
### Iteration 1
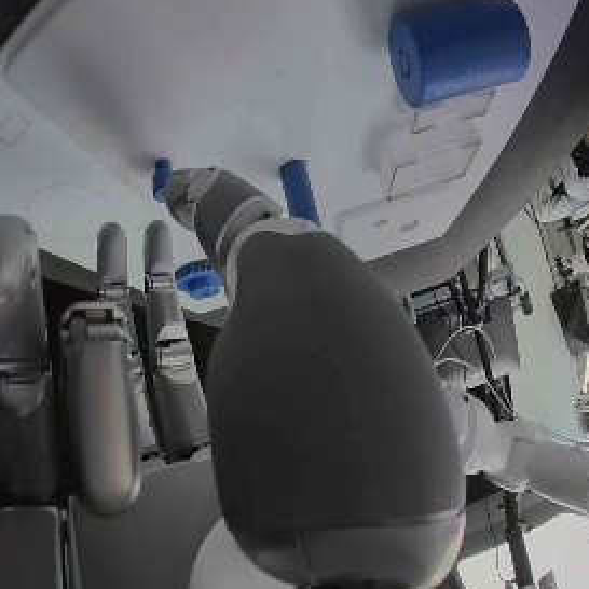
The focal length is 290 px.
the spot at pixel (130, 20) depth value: 6 cm
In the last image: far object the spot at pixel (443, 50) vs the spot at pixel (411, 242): The spot at pixel (411, 242)

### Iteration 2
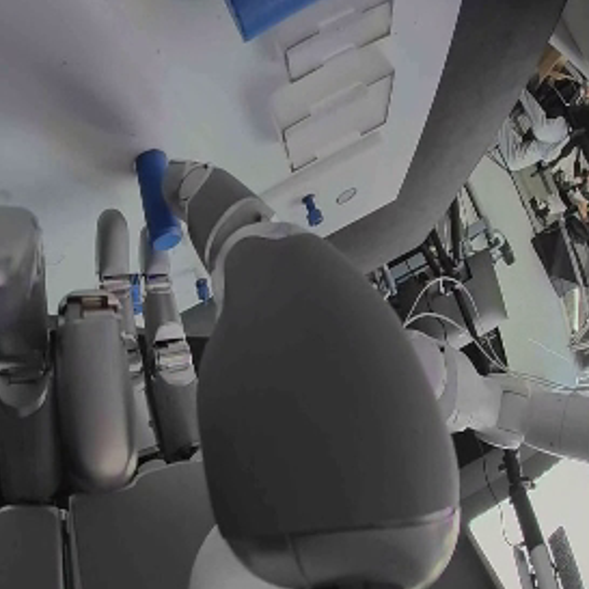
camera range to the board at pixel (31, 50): 5 cm
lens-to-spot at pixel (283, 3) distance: 7 cm

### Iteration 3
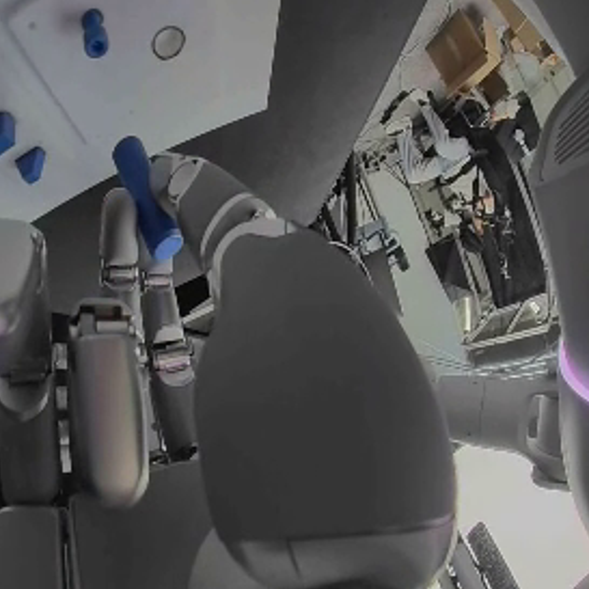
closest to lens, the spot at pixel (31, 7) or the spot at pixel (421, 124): The spot at pixel (31, 7)
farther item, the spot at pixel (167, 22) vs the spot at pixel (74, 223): The spot at pixel (74, 223)
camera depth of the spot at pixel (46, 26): 9 cm

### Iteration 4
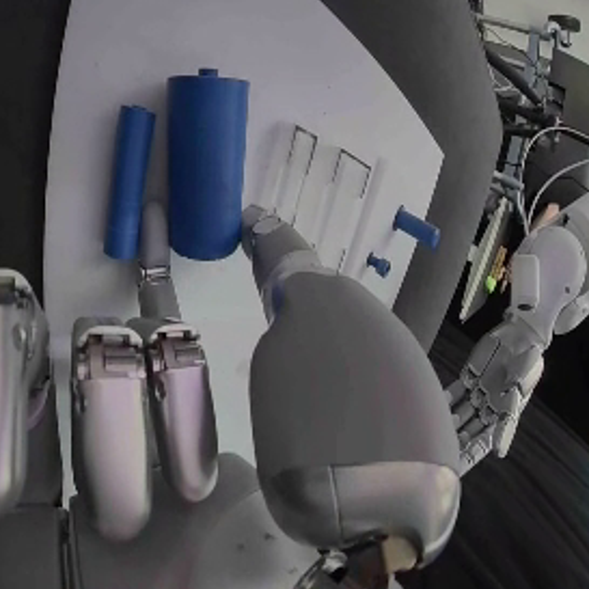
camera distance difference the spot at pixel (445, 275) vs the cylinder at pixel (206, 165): 47 cm
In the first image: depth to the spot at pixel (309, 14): 8 cm
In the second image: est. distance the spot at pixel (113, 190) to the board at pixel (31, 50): 8 cm
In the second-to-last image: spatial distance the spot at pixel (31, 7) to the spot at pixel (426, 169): 287 cm
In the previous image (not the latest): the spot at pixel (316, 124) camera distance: 35 cm
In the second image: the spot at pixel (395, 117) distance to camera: 21 cm
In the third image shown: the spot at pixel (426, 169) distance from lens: 249 cm
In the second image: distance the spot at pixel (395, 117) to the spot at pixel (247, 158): 12 cm
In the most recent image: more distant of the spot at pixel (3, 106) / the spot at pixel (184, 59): The spot at pixel (184, 59)
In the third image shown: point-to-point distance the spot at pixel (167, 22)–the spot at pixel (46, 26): 7 cm
